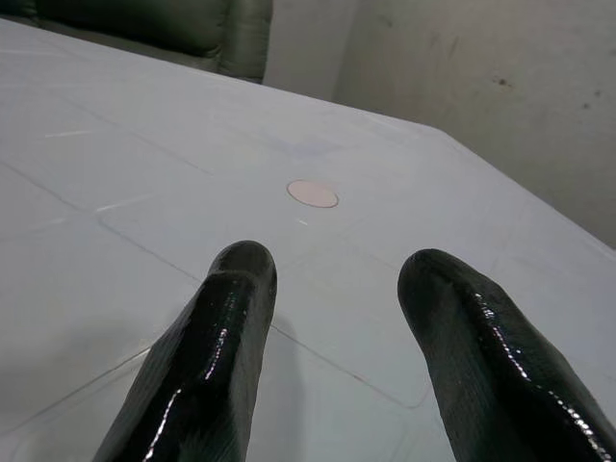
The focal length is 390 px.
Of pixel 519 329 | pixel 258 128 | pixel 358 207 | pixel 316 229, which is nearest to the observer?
pixel 519 329

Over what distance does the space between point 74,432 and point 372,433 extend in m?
0.115

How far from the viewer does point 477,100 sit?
89.1 cm

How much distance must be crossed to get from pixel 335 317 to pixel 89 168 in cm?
20.5

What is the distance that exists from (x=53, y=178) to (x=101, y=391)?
0.168m

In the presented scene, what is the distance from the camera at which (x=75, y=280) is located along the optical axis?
0.187m

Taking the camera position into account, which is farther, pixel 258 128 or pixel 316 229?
pixel 258 128

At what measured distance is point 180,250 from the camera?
23.1cm

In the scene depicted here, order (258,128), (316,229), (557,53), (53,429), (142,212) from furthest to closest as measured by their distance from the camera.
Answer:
(557,53) → (258,128) → (316,229) → (142,212) → (53,429)

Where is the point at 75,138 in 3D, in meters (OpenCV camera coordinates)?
(-0.191, -0.074, 0.309)

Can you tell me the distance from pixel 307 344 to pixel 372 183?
259 millimetres

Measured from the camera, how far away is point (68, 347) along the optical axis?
0.157m

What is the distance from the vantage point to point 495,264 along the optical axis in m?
0.348

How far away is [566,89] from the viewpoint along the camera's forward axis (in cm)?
81.8

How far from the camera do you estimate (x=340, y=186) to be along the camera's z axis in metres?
0.391

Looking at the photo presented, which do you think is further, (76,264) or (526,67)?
(526,67)

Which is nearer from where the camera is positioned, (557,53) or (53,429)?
(53,429)

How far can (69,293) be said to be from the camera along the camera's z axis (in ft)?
0.590

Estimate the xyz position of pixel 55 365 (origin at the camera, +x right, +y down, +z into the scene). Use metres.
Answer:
(-0.100, 0.053, 0.149)

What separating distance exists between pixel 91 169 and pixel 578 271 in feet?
1.491

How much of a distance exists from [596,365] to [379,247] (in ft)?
0.544

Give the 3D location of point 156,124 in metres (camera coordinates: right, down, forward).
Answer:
(-0.156, -0.104, 0.383)

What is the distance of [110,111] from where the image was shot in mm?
378
